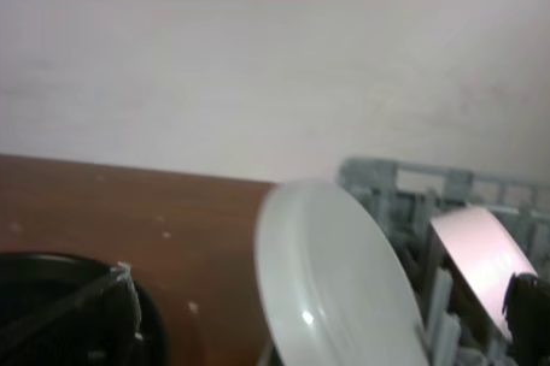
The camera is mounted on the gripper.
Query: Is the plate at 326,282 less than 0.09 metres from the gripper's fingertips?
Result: no
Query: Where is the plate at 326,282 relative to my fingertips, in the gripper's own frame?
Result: right 0.002 metres, down 0.088 metres, forward 0.096 metres
